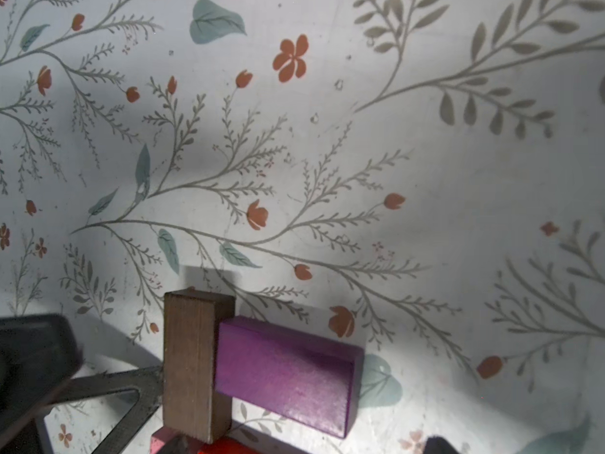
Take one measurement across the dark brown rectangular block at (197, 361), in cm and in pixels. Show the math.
Real span ≈ 6.2 cm
Edge pixels: (195, 438), (199, 291)
Span in pixels = √((199 - 195)² + (438 - 291)²) = 147 px
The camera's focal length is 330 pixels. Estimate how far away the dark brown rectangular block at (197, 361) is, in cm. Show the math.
Depth = focal length · real span / span in pixels = 330 · 6.2 / 147 = 13.9 cm
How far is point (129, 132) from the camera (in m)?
0.173
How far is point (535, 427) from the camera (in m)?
0.105
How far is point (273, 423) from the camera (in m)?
0.147
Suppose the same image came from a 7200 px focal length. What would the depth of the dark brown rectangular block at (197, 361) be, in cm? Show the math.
Depth = focal length · real span / span in pixels = 7200 · 6.2 / 147 = 303.7 cm
